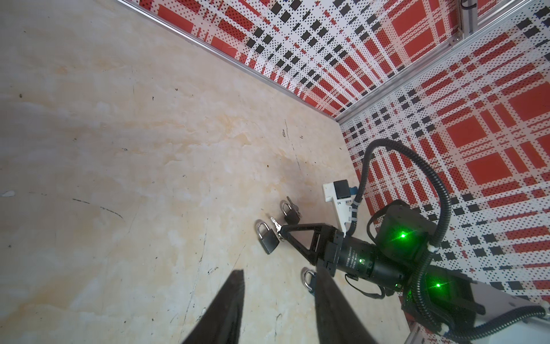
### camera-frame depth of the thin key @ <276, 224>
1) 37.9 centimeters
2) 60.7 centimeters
1

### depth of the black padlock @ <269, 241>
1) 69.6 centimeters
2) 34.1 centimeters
2

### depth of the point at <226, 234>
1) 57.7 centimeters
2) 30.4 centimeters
2

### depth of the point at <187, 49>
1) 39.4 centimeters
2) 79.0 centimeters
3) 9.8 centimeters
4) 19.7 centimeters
1

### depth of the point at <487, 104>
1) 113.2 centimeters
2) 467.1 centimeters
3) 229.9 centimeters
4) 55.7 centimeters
4

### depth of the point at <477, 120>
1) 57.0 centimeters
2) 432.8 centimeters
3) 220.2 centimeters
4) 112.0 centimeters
1

